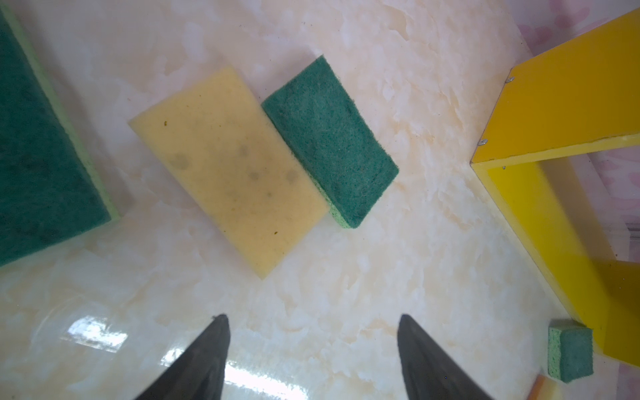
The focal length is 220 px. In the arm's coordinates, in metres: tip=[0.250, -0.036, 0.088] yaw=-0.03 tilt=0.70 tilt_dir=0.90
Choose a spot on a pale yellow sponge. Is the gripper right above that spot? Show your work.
Pale yellow sponge: pixel (210, 132)
Going straight down, the gripper lands at: (260, 282)
Offset right in the image ≈ -0.038 m
Offset up in the image ≈ 0.093 m
Image right, in the arm's axes = (cos(yaw), sin(yaw)) = (cos(-0.03), sin(-0.03)) = (1.000, -0.030)
Image up, in the arm's axes = (-sin(yaw), cos(yaw)) = (0.030, 1.000)
Move = offset right × image right + offset up × image up = -0.038 × (1.000, -0.030) + 0.093 × (0.030, 1.000) = (-0.035, 0.094) m
Target = tip + move = (0.250, -0.036) + (-0.035, 0.094) = (0.215, 0.058) m
Length of the move = √((-0.035)² + 0.094²) = 0.100 m
Lined up (within 0.02 m)? 0.100 ≥ 0.02, so no
